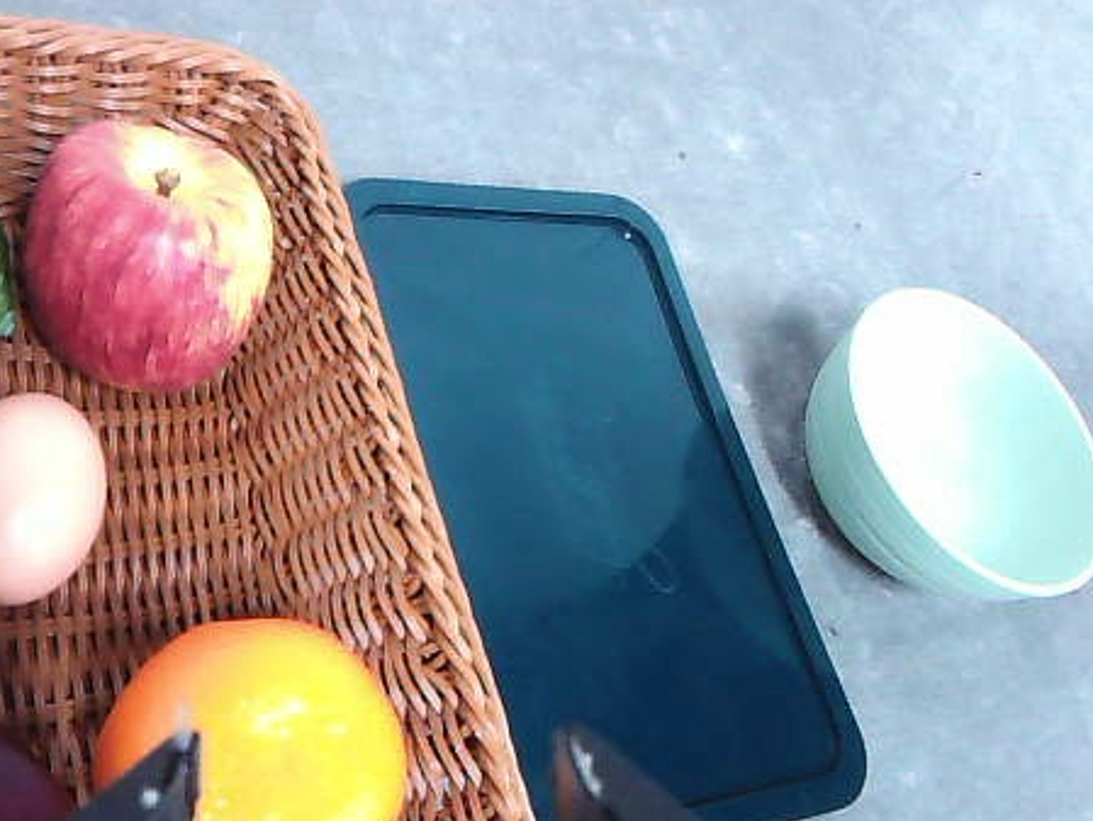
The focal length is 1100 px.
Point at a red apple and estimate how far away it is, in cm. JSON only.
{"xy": [144, 252], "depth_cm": 30.0}
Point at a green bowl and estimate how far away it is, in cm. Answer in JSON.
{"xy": [960, 442], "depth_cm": 54.2}
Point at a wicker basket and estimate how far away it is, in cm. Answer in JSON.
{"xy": [337, 503], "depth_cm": 33.5}
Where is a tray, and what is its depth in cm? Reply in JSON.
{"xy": [602, 503], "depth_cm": 43.0}
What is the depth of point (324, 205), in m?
0.354
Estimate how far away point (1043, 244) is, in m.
0.650
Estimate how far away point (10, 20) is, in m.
0.333
